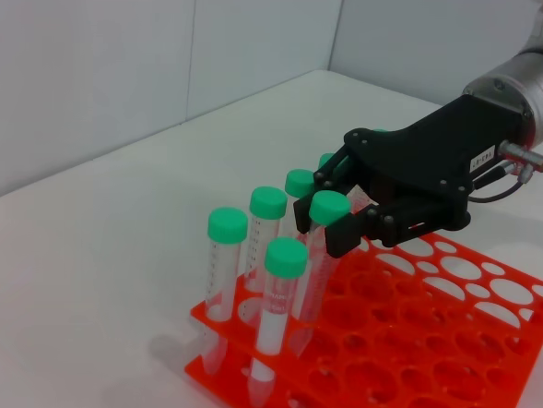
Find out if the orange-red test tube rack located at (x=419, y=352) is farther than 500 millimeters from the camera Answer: no
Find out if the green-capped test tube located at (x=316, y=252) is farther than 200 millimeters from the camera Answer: yes
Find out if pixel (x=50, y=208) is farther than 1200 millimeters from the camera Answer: no
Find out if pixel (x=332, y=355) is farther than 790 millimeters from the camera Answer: no
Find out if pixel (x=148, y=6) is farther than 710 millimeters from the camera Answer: no
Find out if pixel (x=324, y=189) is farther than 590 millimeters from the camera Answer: no
